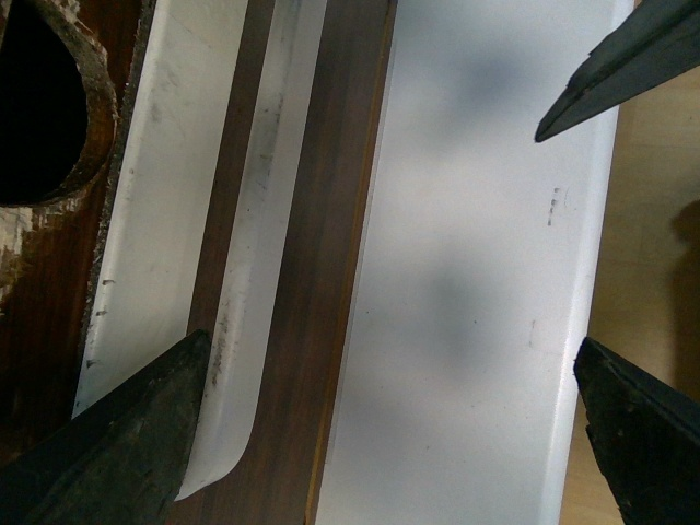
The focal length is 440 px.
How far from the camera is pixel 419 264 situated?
0.252 m

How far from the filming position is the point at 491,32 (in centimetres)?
24.9

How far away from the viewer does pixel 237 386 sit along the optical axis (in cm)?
9.2

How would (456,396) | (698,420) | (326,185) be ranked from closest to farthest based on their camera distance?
(698,420) < (326,185) < (456,396)

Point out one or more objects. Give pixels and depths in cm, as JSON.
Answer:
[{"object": "handle", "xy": [263, 219], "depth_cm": 9.3}]

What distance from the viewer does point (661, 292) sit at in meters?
0.843

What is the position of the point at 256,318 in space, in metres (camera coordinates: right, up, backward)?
(-0.020, -0.011, -0.095)

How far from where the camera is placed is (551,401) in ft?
0.723

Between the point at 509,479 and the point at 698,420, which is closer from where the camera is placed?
the point at 698,420

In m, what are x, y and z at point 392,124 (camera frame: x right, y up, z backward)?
(0.026, 0.087, -0.264)

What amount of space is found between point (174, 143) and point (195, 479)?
0.246 feet

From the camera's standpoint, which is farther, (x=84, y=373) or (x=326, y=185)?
(x=326, y=185)

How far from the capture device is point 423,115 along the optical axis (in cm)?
25.7

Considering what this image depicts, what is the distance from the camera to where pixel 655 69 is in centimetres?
9.7

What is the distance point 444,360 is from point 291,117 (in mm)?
181

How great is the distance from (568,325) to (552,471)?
74 millimetres

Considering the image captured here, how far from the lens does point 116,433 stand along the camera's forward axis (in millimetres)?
68

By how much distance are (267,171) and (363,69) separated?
170 millimetres
